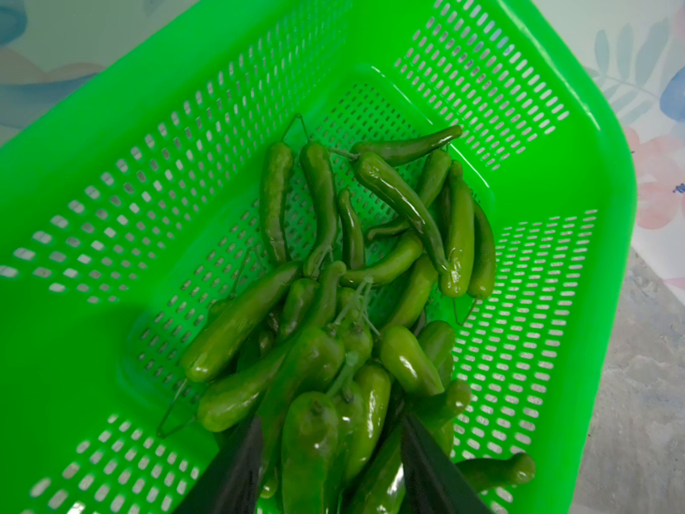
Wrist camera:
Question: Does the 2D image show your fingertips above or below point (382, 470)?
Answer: In the 2D image, the fingertips are above point (382, 470).

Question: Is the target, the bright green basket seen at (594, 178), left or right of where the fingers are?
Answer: It's right for the bright green basket seen at (594, 178).

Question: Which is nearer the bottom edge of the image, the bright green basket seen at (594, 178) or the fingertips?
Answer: The fingertips are closer to the bottom edge than the bright green basket seen at (594, 178).

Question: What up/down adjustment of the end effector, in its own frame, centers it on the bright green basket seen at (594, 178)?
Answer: For the arm to point straight at the bright green basket seen at (594, 178), its up/down shift in the gripper's own frame is 1.6 inches up.

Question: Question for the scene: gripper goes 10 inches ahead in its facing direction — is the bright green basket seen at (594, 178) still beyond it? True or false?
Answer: false

